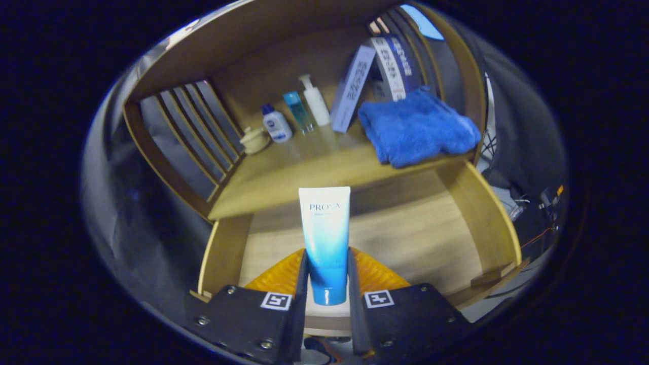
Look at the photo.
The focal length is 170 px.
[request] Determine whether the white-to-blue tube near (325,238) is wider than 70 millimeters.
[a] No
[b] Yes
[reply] [a] No
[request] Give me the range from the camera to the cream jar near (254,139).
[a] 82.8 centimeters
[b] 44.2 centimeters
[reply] [b] 44.2 centimeters
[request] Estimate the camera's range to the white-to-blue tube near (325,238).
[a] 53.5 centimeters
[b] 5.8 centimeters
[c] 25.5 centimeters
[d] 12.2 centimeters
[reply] [d] 12.2 centimeters
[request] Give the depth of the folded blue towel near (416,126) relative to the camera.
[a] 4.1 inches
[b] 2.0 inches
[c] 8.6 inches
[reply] [c] 8.6 inches
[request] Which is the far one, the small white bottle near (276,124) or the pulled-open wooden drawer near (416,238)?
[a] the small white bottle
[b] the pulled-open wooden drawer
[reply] [a] the small white bottle
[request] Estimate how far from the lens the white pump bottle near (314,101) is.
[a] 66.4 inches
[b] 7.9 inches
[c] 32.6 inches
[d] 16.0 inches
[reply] [d] 16.0 inches
